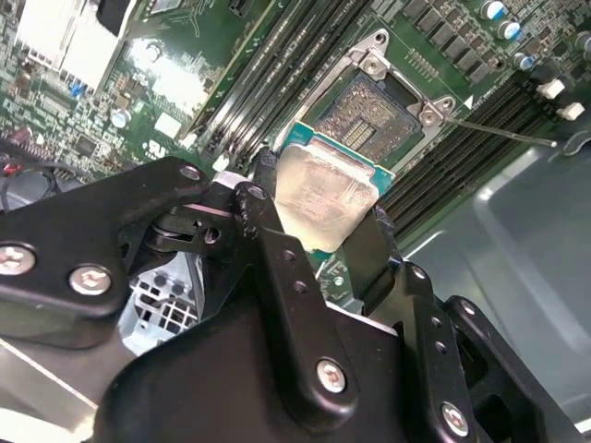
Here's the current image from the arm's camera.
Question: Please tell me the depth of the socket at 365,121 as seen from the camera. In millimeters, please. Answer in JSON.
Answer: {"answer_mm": 217}

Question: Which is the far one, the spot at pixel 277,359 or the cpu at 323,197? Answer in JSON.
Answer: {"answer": "cpu at 323,197"}

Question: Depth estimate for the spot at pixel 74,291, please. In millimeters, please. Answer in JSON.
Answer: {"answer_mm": 58}

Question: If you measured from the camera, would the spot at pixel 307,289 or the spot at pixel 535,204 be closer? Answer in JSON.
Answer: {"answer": "spot at pixel 307,289"}

